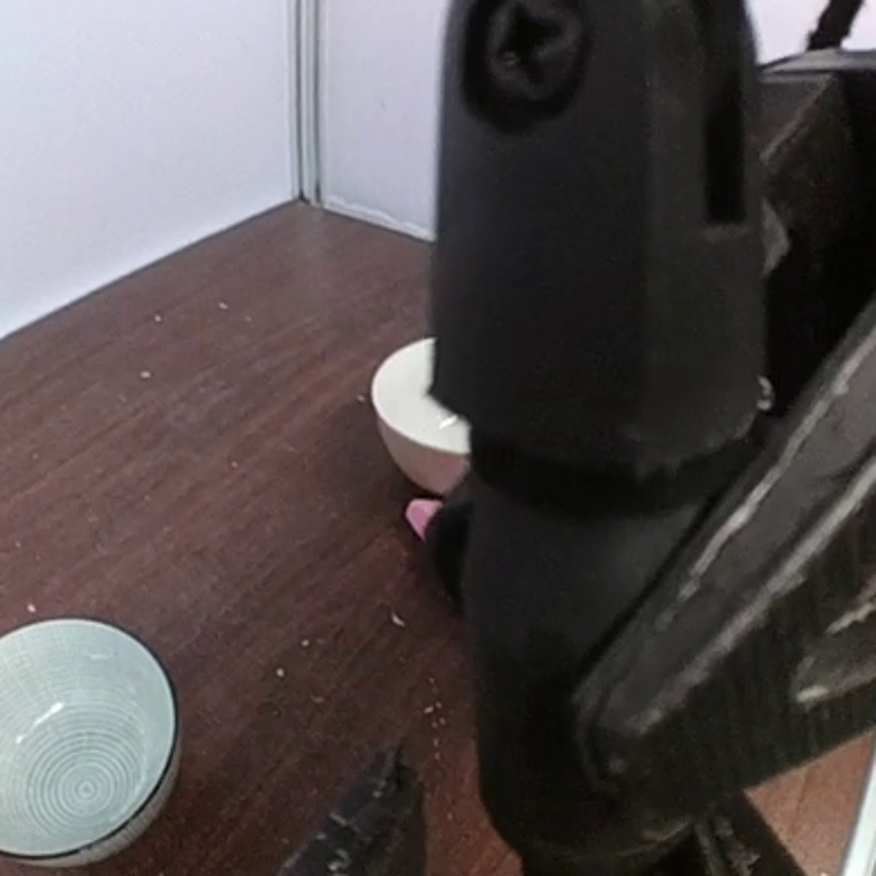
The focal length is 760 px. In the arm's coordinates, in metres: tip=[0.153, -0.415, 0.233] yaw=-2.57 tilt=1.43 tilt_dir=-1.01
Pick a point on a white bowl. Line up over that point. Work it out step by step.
White bowl: at (57, 724)
Spot straight below the gripper: (541, 778)
Offset right in the image ≈ -0.193 m
Offset up in the image ≈ 0.091 m
Image right, in the arm's axes = (cos(yaw), sin(yaw)) = (cos(-2.57), sin(-2.57)) = (-0.841, -0.541)
Image up, in the arm's axes = (-sin(yaw), cos(yaw)) = (0.541, -0.841)
Move = offset right * image right + offset up * image up = -0.193 * (-0.841, -0.541) + 0.091 * (0.541, -0.841) = (0.212, 0.028) m
Goal = tip + move = (0.153, -0.415) + (0.212, 0.028) = (0.365, -0.387) m
Length of the move = sqrt(0.212^2 + 0.028^2) = 0.214 m
Already lined up (within 0.02 m)? 0.214 >= 0.02, so no
